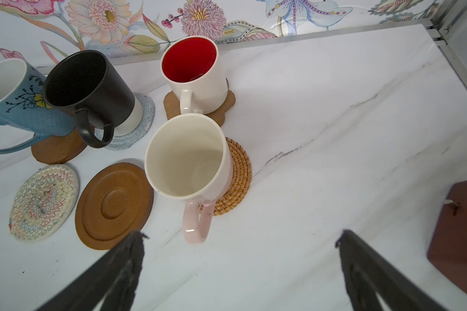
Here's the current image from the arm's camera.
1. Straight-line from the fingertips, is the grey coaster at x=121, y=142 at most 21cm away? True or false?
false
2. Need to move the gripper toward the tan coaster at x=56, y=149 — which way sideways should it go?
left
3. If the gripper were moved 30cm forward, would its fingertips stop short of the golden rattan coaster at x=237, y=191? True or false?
false
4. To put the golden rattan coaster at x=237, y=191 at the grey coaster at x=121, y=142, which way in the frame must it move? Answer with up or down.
up
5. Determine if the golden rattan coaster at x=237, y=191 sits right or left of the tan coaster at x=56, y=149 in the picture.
right
